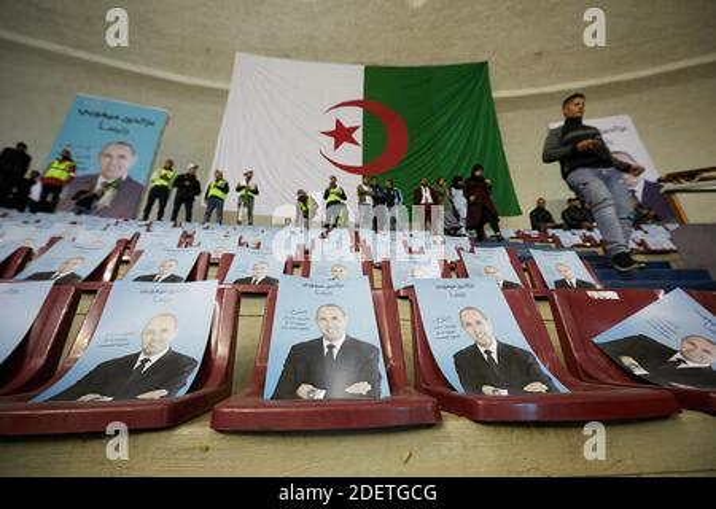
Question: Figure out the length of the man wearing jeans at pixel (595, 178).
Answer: The estimated length of the man wearing jeans at pixel (595, 178) is 1.90 m.

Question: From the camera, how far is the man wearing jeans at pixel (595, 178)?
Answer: The distance from the camera to the man wearing jeans at pixel (595, 178) is 4.58 m.

